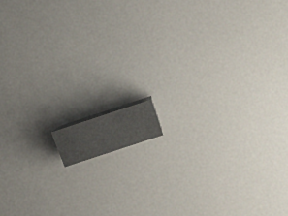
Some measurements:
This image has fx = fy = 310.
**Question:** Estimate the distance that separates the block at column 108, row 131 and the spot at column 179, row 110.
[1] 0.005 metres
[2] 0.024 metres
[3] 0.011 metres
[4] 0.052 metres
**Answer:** 4

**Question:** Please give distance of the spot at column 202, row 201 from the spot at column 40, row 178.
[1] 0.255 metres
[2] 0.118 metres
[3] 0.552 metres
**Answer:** 2

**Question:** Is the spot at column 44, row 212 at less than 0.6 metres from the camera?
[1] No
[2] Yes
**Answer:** 2

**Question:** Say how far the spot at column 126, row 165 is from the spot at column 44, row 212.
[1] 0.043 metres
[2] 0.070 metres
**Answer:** 2

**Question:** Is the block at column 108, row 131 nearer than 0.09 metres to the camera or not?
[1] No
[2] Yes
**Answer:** 1

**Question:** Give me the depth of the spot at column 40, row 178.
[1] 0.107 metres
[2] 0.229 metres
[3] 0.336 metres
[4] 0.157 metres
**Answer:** 2

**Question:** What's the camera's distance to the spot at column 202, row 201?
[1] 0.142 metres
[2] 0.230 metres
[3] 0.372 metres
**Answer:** 2

